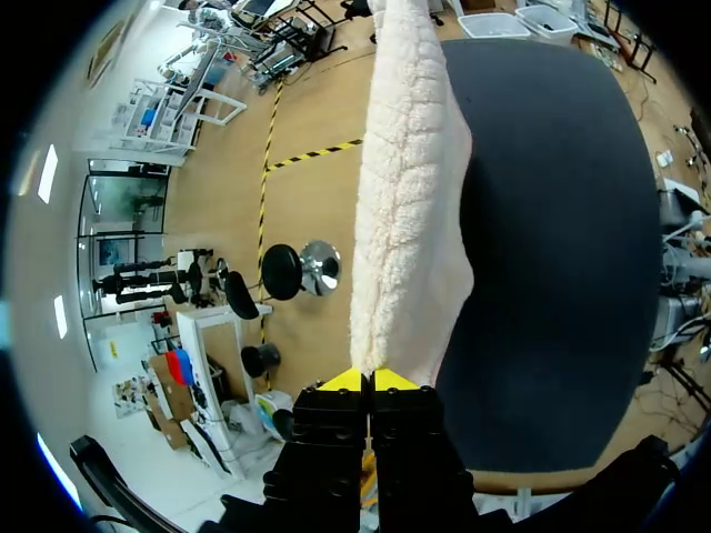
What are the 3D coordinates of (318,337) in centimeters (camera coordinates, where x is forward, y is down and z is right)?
(150.5, 41.0, -30.8)

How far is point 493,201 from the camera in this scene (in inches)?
15.06

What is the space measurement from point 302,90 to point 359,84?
546 mm

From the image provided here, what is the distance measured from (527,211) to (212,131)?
3.28m

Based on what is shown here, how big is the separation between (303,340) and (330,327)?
0.27m

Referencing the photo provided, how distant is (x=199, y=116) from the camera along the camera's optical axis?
5.290 ft

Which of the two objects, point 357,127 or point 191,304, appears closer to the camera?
point 357,127

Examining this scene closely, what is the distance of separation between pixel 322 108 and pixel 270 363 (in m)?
1.94

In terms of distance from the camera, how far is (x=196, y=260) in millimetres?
1986

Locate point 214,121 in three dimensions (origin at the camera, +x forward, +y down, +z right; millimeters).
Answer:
(1834, -1742, -1697)

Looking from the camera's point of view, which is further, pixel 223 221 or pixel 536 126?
pixel 223 221

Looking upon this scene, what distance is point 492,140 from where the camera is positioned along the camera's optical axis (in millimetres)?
365

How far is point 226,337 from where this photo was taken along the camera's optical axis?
2.04 meters

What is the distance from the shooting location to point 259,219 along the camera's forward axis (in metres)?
1.69

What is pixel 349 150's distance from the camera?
4.289ft

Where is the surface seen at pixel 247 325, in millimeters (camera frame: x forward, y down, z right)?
(1842, 443, -1025)

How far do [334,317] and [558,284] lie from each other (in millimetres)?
1249

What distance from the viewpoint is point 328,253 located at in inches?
55.75

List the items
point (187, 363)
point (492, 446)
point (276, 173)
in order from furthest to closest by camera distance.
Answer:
1. point (276, 173)
2. point (187, 363)
3. point (492, 446)

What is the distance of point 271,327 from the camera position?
5.624ft

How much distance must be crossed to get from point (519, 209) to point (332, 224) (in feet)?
3.78

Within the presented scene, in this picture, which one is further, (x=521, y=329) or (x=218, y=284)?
(x=218, y=284)

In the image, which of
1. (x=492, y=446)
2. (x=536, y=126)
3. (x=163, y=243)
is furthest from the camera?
(x=163, y=243)
